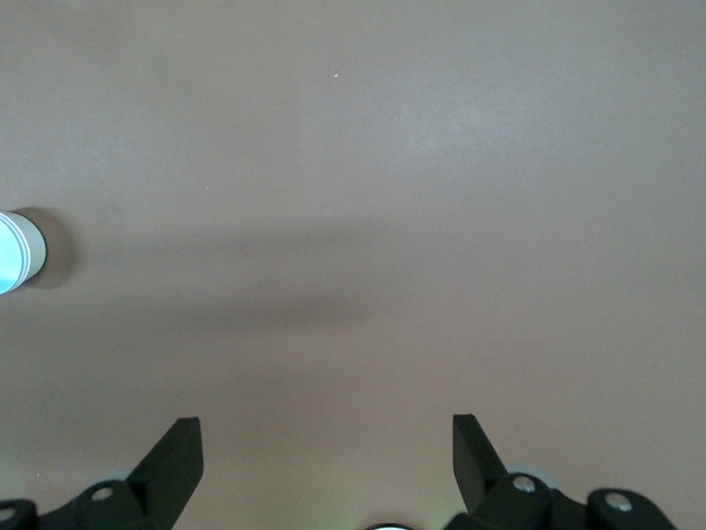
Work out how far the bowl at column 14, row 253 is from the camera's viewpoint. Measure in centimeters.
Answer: 55.4 cm.
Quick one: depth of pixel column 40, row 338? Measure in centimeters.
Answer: 65.8 cm.
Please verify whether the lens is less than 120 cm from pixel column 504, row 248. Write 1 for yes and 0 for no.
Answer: 1
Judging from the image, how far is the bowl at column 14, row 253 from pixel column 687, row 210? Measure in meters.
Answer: 0.883 m.
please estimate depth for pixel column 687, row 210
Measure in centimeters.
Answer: 55.2 cm.
